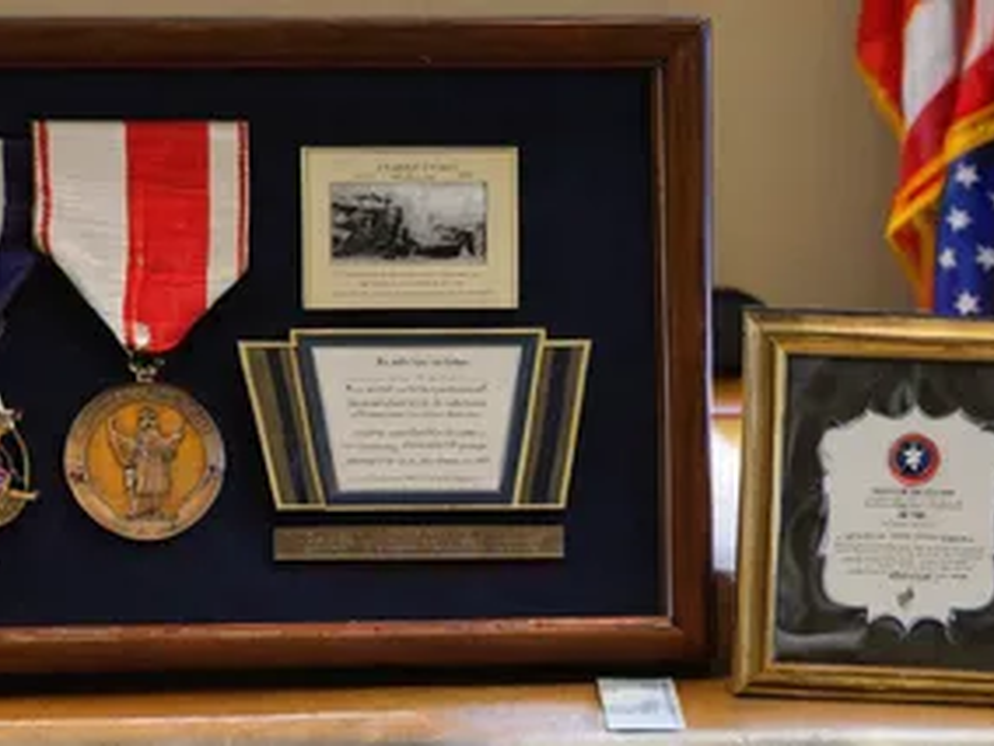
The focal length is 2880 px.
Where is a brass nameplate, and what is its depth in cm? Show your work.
Location: (418, 541)
Edge pixels: (278, 544), (561, 541)
Apparent size = sqrt((561 - 278)**2 + (544 - 541)**2) = 283 px
True size ~ 6.1 cm
Depth = focal length * true size / apparent size = 2880 * 6.1 / 283 = 62.1 cm
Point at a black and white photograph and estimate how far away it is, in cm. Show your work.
Location: (407, 229)
Edge pixels: (302, 229), (516, 225)
Apparent size = sqrt((516 - 302)**2 + (229 - 225)**2) = 214 px
True size ~ 4.6 cm
Depth = focal length * true size / apparent size = 2880 * 4.6 / 214 = 61.9 cm
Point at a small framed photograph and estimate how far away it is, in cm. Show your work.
Location: (915, 509)
Edge pixels: (887, 316), (943, 698)
Apparent size = sqrt((943 - 887)**2 + (698 - 316)**2) = 386 px
True size ~ 8.1 cm
Depth = focal length * true size / apparent size = 2880 * 8.1 / 386 = 60.4 cm
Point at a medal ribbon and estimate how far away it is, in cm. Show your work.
Location: (145, 218)
Edge pixels: (92, 124), (194, 323)
Apparent size = sqrt((194 - 92)**2 + (323 - 124)**2) = 224 px
True size ~ 4.8 cm
Depth = focal length * true size / apparent size = 2880 * 4.8 / 224 = 61.7 cm
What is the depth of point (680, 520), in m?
0.616
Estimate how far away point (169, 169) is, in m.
0.616
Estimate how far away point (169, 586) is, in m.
0.613
